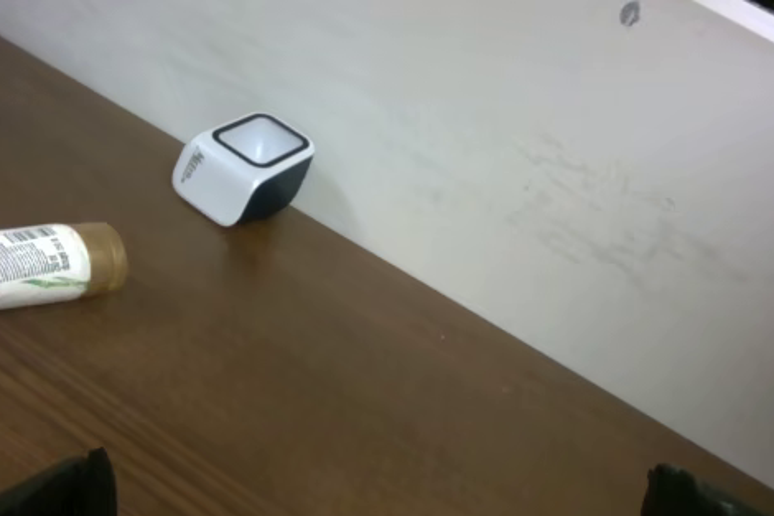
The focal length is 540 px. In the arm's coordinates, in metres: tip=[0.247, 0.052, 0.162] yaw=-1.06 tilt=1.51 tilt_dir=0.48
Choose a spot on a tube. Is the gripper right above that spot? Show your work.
Tube: pixel (25, 266)
Where the gripper would land: below the image
Error right in the image ≈ -0.153 m
Error up in the image ≈ 0.202 m
Image right, in the arm's axes = (cos(yaw), sin(yaw)) = (cos(-1.06), sin(-1.06)) = (0.489, -0.872)
Image up, in the arm's axes = (-sin(yaw), cos(yaw)) = (0.872, 0.489)
Move = error right × image right + error up × image up = -0.153 × (0.489, -0.872) + 0.202 × (0.872, 0.489) = (0.101, 0.232) m
Target = tip + move = (0.247, 0.052) + (0.101, 0.232) = (0.348, 0.284) m
Length of the move = √(0.101² + 0.232²) = 0.253 m
Lined up (within 0.02 m)? 0.253 ≥ 0.02, so no
